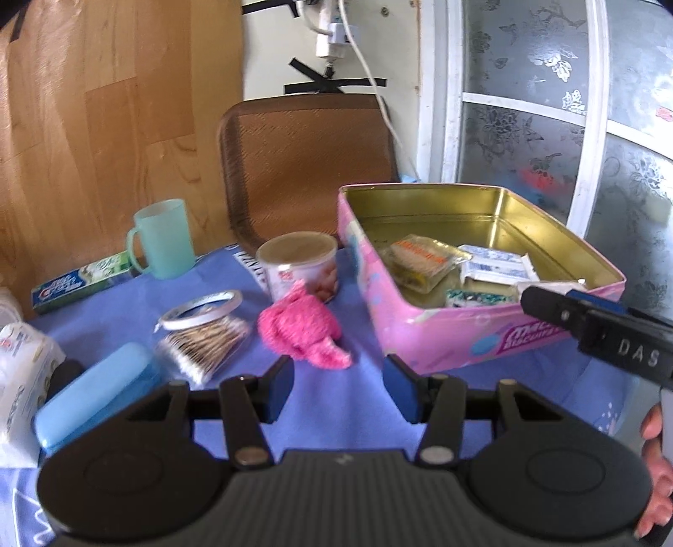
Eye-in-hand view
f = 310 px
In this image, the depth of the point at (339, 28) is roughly 0.390 meters.
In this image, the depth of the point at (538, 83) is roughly 0.422 meters.
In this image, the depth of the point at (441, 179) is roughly 0.730 meters.
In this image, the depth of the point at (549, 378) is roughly 0.238 meters.
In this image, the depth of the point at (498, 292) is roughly 0.339 meters.
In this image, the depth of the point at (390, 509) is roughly 0.044 meters.
